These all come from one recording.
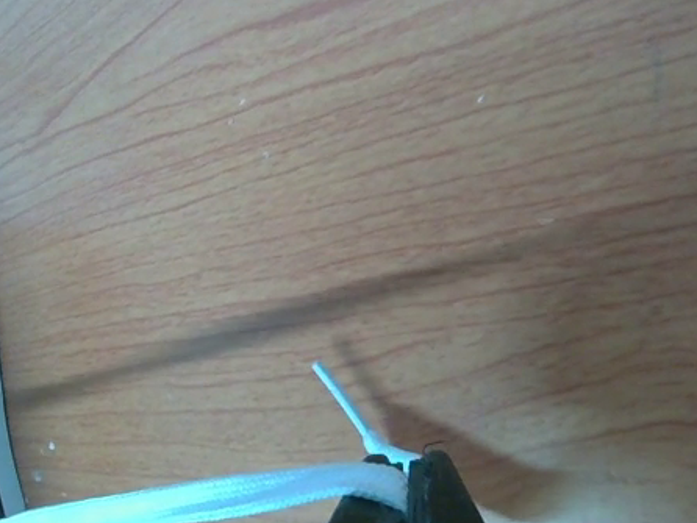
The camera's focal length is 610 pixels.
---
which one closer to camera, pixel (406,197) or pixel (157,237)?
I'd say pixel (406,197).
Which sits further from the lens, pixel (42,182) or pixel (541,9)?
It would be pixel (42,182).
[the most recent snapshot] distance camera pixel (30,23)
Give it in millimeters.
Roughly 226 mm.
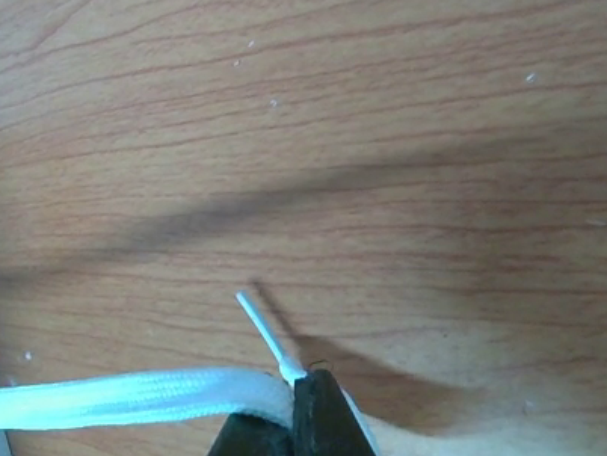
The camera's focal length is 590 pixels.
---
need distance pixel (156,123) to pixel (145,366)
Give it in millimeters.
About 70 mm, straight-line.
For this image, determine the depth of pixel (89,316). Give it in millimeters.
It's roughly 186 mm from the lens.
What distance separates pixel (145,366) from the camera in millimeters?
Close to 171 mm.
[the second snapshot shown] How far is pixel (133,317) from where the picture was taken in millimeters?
It's roughly 174 mm from the lens.
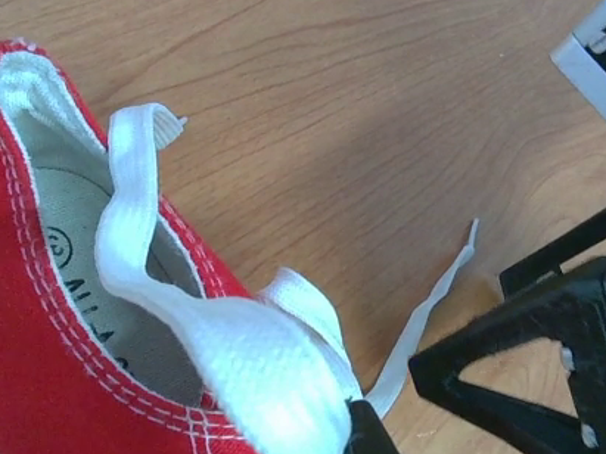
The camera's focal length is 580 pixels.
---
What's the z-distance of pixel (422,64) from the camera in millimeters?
Somewhere near 289 mm.
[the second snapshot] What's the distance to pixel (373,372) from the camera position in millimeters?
Roughly 128 mm from the viewpoint.
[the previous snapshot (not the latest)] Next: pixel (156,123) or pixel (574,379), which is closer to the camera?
Pixel (574,379) is nearer.
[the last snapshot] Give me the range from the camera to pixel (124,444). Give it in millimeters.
Pixel (124,444) sits about 116 mm away.
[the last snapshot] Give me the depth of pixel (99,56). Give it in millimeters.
207 mm.
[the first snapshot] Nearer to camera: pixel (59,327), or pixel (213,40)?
I'd say pixel (213,40).
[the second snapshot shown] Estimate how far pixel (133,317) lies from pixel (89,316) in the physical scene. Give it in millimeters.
Roughly 22 mm in a straight line.
